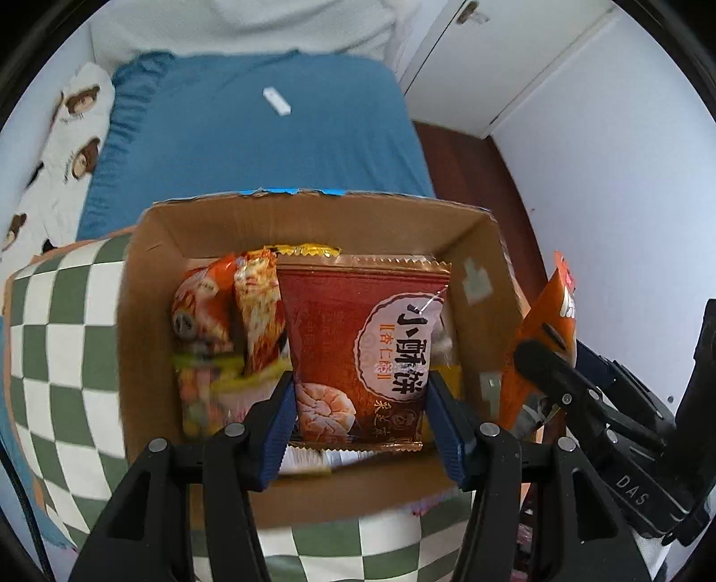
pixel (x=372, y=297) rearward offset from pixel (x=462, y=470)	3 centimetres
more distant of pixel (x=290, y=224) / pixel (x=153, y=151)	pixel (x=153, y=151)
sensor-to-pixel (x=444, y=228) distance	28 centimetres
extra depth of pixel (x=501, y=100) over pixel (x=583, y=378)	122 centimetres
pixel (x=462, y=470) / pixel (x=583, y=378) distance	8 centimetres
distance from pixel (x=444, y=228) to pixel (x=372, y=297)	22 centimetres
